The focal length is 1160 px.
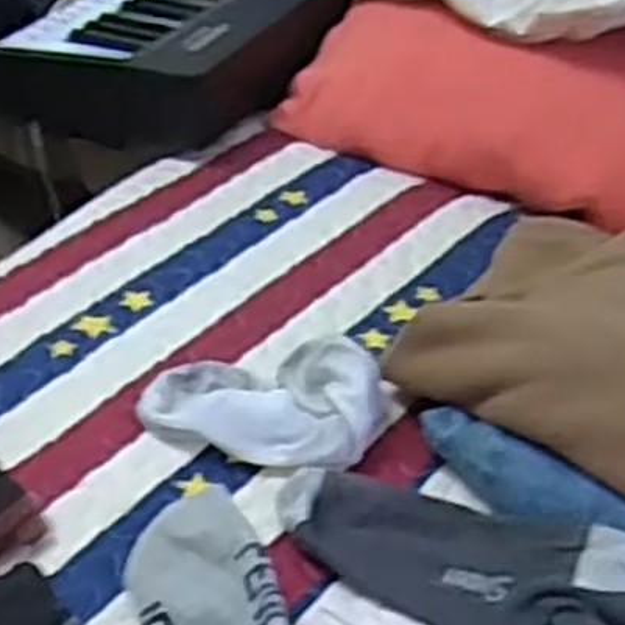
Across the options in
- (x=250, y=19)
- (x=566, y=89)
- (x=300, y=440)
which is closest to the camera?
(x=300, y=440)

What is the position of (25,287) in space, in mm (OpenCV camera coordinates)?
(-195, -17, 786)

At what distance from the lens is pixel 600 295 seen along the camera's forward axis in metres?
0.726

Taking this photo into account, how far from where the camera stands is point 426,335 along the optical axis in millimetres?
684

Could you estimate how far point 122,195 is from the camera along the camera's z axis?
35.72 inches

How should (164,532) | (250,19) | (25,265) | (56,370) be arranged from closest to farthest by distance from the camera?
1. (164,532)
2. (56,370)
3. (25,265)
4. (250,19)

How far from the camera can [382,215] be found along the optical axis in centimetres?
91.5

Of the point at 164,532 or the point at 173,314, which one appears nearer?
the point at 164,532

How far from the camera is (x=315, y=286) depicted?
2.714 ft

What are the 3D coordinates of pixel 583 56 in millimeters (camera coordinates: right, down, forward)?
(218, -205, 964)

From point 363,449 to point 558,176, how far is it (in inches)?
14.91

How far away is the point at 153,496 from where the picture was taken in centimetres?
63.7

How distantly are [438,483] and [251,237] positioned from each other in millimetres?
273

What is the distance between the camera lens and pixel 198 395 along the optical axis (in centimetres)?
67.6

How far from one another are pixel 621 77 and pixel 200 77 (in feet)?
1.089

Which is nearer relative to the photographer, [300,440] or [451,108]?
[300,440]

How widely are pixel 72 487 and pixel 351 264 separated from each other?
0.302m

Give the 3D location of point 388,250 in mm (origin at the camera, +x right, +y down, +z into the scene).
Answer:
(57, -46, 874)

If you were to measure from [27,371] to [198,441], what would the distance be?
0.425ft

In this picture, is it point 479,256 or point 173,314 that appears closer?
point 173,314

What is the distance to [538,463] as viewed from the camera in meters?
0.624

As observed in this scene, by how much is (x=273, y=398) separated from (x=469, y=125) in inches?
14.98

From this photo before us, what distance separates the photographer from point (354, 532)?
2.024 ft
